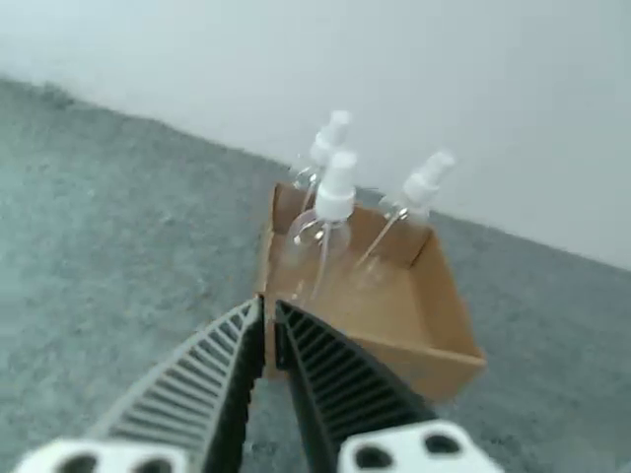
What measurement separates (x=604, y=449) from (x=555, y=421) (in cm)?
4.9

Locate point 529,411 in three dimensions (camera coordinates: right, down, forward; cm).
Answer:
(18.8, 14.9, 38.8)

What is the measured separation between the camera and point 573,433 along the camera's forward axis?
39.0 cm

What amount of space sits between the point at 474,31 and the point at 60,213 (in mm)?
464

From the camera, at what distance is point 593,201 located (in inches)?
24.70

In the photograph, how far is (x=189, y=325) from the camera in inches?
13.90

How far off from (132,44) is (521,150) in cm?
51.4

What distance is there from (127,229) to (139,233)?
1.1cm

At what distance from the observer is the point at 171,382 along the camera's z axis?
0.092 meters

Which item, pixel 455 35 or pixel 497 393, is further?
pixel 455 35

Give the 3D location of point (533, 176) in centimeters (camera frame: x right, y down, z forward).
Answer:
(30.2, -8.6, 61.3)

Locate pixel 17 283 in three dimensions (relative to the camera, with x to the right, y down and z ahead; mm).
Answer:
(-217, 32, 327)

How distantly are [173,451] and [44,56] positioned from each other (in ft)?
2.133

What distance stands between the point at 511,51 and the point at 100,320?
0.506 metres

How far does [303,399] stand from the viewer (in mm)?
99

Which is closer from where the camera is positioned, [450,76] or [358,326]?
[358,326]

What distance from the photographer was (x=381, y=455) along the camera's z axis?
7.3 centimetres

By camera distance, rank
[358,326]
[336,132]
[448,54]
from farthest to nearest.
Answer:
[448,54]
[358,326]
[336,132]

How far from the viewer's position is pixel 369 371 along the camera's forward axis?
0.097 m

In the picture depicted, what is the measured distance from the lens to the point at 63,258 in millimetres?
355

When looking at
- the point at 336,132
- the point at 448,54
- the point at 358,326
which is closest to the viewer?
the point at 336,132

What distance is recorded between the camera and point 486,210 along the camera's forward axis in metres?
0.652
